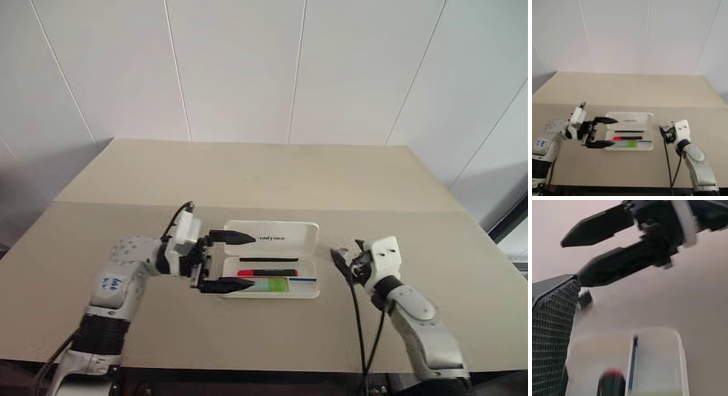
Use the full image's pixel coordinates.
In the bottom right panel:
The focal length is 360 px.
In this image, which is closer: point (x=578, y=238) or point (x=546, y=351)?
point (x=546, y=351)
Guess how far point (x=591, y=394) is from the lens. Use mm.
253mm
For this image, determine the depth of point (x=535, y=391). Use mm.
76mm
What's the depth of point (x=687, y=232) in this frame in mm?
286mm
